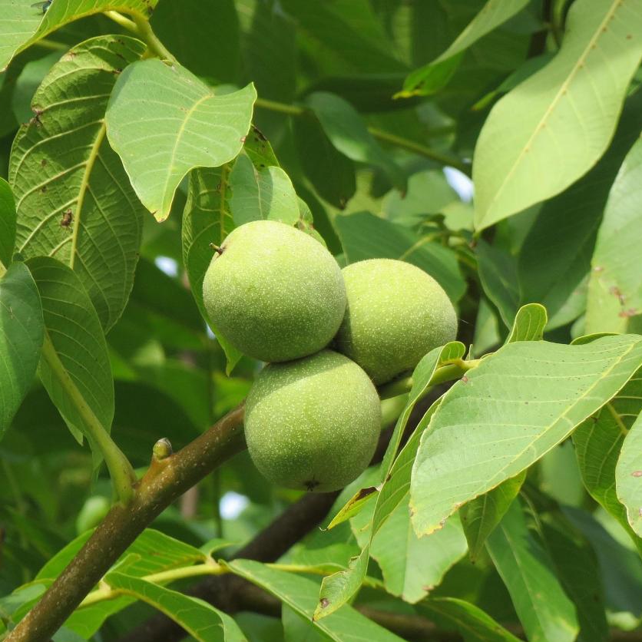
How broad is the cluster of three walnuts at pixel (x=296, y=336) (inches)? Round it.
A grasp on the cluster of three walnuts at pixel (x=296, y=336) requires a jaw opening of about 3 in.
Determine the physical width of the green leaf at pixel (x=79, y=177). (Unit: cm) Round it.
Edge to edge, the green leaf at pixel (x=79, y=177) spans 4 cm.
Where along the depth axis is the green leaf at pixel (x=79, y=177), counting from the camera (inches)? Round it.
Measured from the camera, the green leaf at pixel (x=79, y=177) is 22 in away.
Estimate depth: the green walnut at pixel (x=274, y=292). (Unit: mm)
The depth of the green walnut at pixel (x=274, y=292) is 497 mm.
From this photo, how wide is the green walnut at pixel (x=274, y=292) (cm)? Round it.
Side to side, the width of the green walnut at pixel (x=274, y=292) is about 5 cm.
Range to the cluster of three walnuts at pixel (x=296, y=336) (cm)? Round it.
From where the picture was taken, the cluster of three walnuts at pixel (x=296, y=336) is about 51 cm away.
